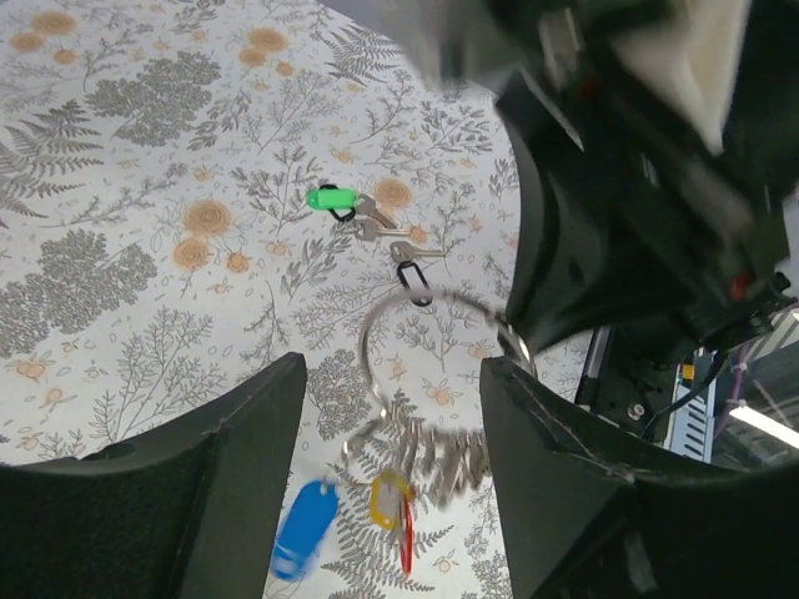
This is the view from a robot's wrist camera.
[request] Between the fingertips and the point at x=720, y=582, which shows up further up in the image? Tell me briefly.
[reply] The fingertips are further up in the image.
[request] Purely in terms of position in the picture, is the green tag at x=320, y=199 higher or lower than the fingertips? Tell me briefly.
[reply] The green tag at x=320, y=199 is higher in the picture.
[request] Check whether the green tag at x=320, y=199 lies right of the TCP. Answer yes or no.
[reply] No
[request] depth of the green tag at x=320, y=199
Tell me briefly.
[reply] Maybe 47.1 cm.
